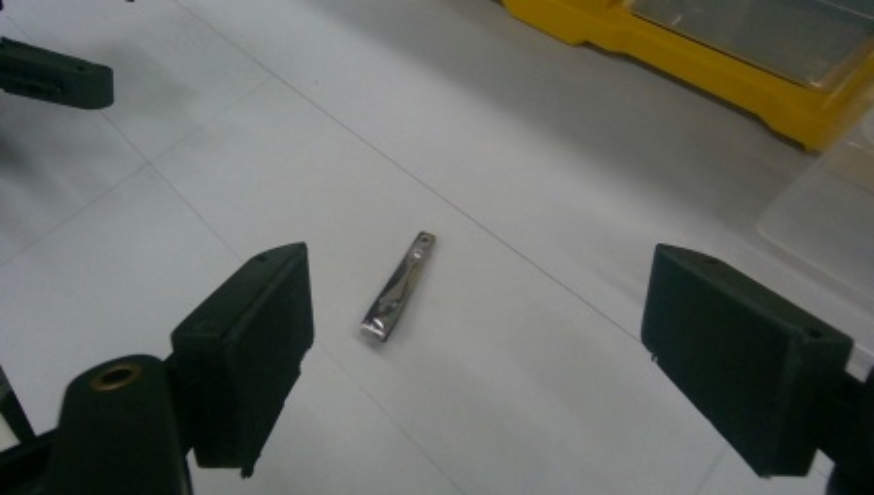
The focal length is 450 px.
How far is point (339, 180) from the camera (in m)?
0.242
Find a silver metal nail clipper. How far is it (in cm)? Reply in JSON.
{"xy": [378, 324], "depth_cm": 19.3}
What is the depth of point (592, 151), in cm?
23.6
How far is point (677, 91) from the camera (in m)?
0.249
